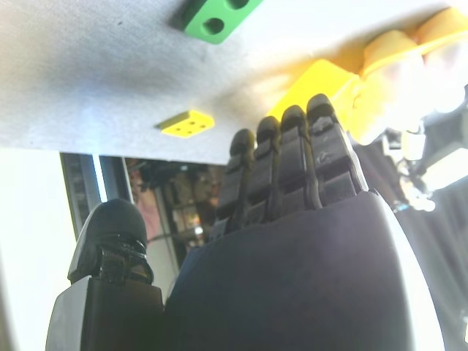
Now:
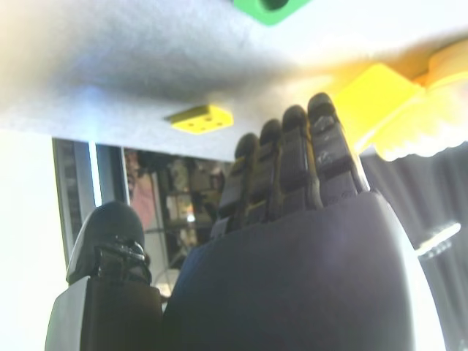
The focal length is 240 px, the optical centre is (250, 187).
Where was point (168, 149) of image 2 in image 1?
[164, 156]
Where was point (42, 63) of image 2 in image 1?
[55, 89]
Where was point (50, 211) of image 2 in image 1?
[64, 223]
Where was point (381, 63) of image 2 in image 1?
[322, 58]
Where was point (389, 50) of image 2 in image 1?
[326, 48]
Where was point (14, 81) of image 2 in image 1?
[34, 106]
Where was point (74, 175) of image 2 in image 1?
[83, 190]
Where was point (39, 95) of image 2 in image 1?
[53, 115]
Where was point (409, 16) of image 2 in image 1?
[329, 20]
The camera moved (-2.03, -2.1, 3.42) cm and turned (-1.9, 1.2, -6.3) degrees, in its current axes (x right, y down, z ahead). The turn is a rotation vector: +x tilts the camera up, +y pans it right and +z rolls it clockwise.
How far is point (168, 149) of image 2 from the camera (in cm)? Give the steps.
Same point in image 1: (164, 156)
Lens distortion: small
Without the rotation = (164, 156) rotated by (1.9, -1.2, 6.3) degrees = (162, 138)
Parallax in y = 138 - 149 = -11 px
Pixels from centre = 138 - 187 = -49 px
Depth = (focal length · move down - pixels from centre · move ahead) / parallax = (240 · (-2.1) - (-49) · 3.42) / (-11) = (-504 - (-167.58)) / (-11) = -336.42 / (-11) = 30.6 cm
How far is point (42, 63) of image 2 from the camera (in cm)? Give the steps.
Same point in image 1: (55, 89)
Lens distortion: too large to triangulate
Depth ≈ 11.0 cm
